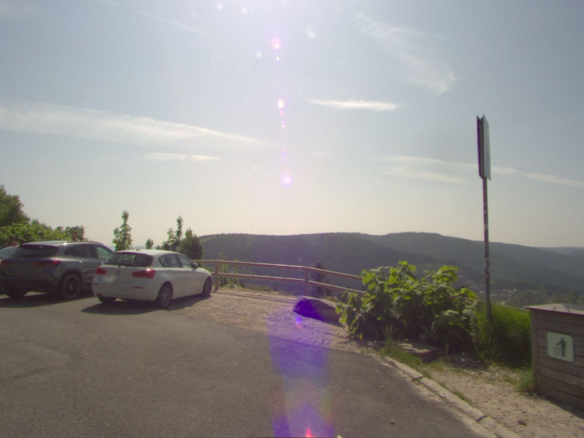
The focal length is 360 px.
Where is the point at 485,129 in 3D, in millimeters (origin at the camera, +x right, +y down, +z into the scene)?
(2940, -1311, 5504)

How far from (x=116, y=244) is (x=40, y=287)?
1491 centimetres

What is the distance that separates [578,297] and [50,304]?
424 inches

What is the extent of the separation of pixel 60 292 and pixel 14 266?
1303 millimetres

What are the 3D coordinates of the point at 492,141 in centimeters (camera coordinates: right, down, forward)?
(316, -117, 572)

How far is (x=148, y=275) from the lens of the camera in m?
8.57

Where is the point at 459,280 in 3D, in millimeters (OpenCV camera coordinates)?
(3074, 1091, 6609)

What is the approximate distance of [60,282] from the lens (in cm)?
934

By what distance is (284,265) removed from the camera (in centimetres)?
1267

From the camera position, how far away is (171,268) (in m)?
9.47

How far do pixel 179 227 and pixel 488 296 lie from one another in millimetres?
17615

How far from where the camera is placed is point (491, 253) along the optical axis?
534cm

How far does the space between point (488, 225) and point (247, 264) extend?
893 centimetres

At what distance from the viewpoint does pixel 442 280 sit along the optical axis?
6557 millimetres

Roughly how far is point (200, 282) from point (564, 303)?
9009 millimetres

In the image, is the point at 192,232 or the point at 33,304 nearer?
the point at 33,304

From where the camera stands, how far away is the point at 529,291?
566 centimetres

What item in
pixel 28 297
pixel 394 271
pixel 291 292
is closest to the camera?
pixel 394 271

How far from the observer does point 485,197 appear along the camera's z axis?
5549 mm

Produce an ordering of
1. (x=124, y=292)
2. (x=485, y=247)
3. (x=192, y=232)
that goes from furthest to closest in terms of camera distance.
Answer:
(x=192, y=232), (x=124, y=292), (x=485, y=247)

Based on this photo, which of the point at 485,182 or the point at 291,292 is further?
the point at 291,292

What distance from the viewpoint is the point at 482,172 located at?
5549mm
